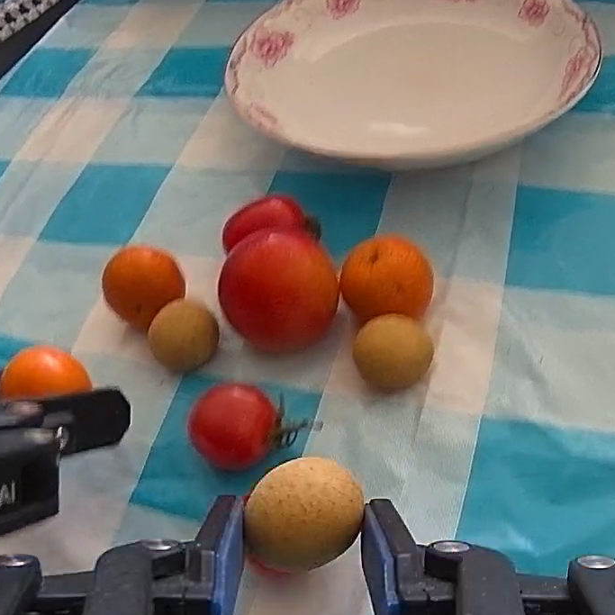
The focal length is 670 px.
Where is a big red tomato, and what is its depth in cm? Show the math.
Position in the image: (275, 279)
Opposite edges: (236, 246), (323, 333)
Apparent span = √((323 − 236)² + (333 − 246)²) = 123 px
True span ≈ 4.3 cm
Distance from the camera = focal length × true span ÷ apparent span = 670 × 4.3 ÷ 123 = 23.4 cm
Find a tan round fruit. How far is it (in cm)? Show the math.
Position in the image: (305, 510)
Opposite edges: (304, 457), (304, 571)
Apparent span = 571 − 457 = 114 px
True span ≈ 2.4 cm
Distance from the camera = focal length × true span ÷ apparent span = 670 × 2.4 ÷ 114 = 14.1 cm
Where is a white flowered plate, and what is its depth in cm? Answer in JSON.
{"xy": [426, 63], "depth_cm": 31.8}
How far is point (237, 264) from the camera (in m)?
0.23
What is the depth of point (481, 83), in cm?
30.0
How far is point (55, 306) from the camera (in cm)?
28.5
